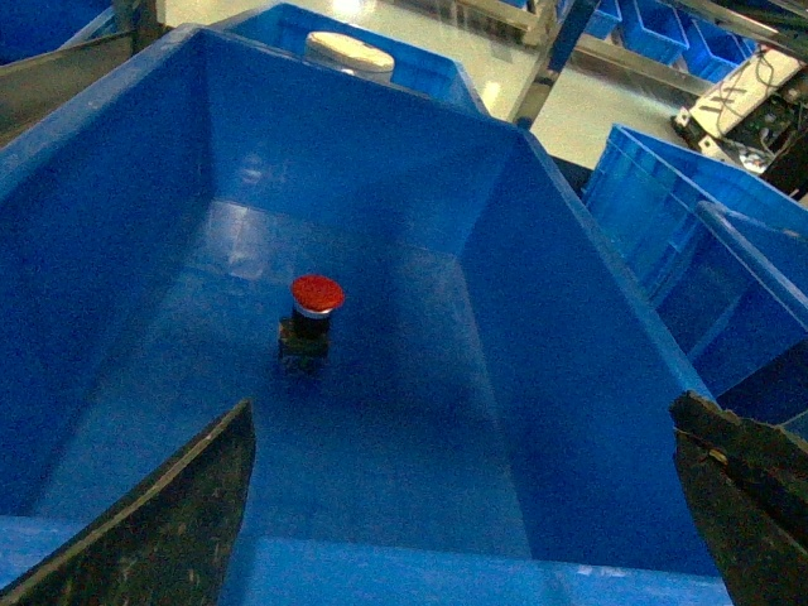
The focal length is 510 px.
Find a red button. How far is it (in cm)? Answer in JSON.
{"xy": [316, 293], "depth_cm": 37.5}
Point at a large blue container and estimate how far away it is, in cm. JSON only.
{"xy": [484, 415], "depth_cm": 44.4}
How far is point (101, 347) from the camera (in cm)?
35.3
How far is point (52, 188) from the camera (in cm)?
24.5
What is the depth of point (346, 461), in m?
0.37
